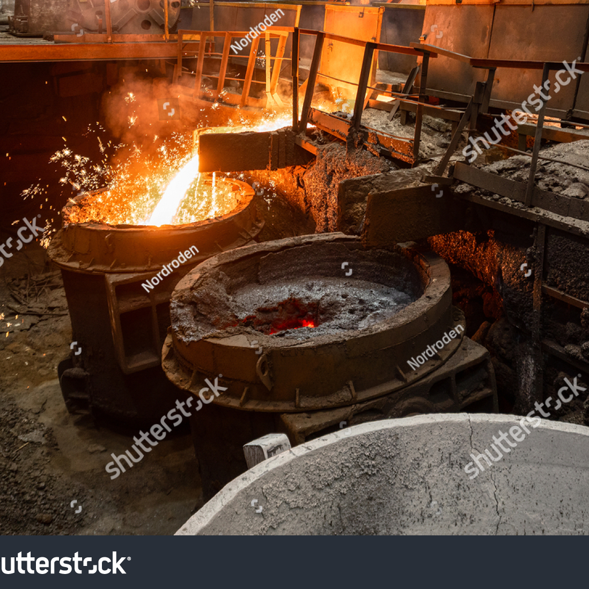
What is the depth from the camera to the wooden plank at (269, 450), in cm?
283.6
